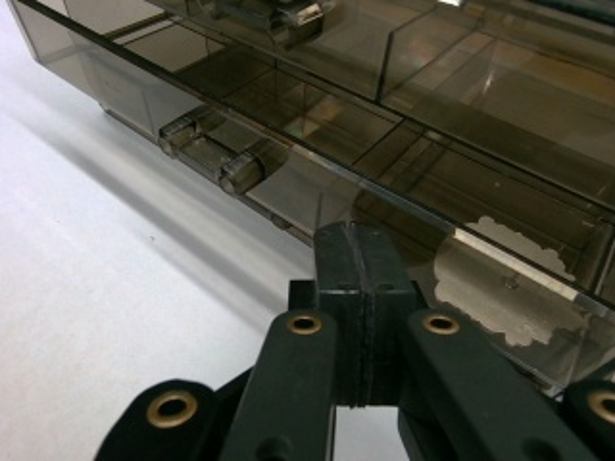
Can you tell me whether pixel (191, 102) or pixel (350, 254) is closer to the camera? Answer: pixel (350, 254)
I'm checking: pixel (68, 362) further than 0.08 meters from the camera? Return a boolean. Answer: true
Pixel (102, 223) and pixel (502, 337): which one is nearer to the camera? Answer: pixel (502, 337)
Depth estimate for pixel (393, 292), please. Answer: 0.073 meters
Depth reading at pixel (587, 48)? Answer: 0.072 meters
